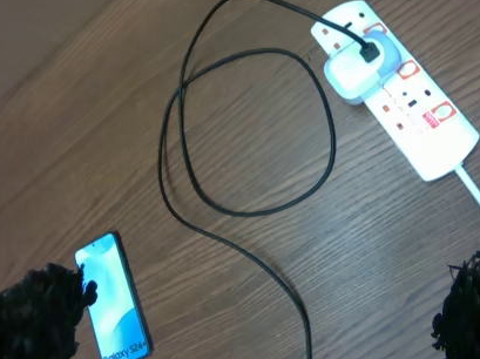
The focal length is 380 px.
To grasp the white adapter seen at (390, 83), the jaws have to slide right.
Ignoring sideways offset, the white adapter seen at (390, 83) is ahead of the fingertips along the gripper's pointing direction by 0.297 m.
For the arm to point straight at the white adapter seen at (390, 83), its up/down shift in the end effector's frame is 0.028 m down.
